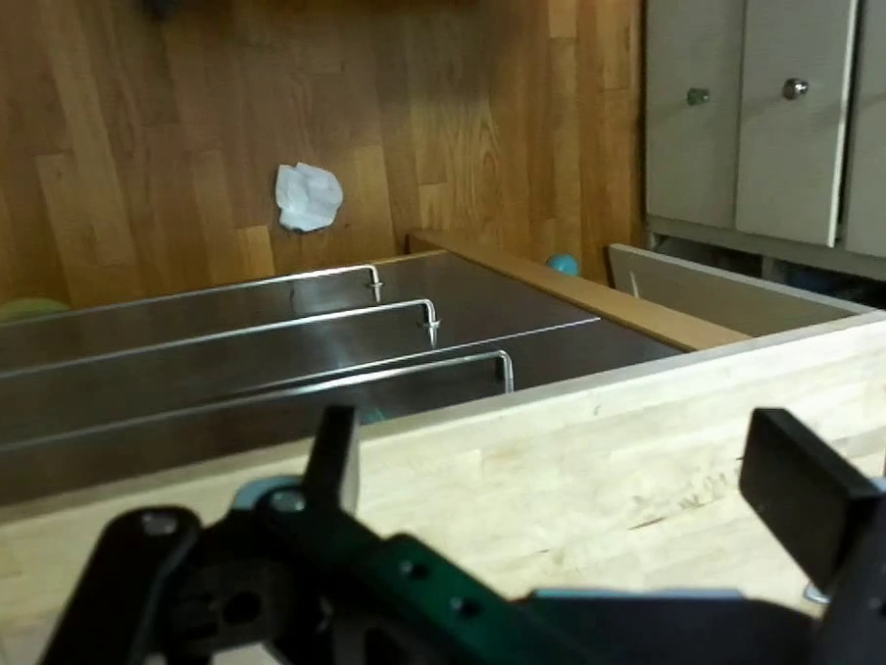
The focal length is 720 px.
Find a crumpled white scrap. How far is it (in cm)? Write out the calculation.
Location: (307, 199)
Endpoints: (274, 197), (343, 197)
Span in pixels = 343 - 274 = 69 px
Physical span ~ 11.7 cm
Distance = focal length * physical span / span in pixels = 720 * 11.7 / 69 = 122.1 cm
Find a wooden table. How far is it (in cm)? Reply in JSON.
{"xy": [526, 511], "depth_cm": 50.0}
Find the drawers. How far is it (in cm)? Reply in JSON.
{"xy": [202, 441], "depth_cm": 50.3}
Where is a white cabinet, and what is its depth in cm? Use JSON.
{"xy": [789, 147], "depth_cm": 106.2}
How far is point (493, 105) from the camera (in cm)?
131.7
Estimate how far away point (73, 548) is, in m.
0.401
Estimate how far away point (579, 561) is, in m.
0.528
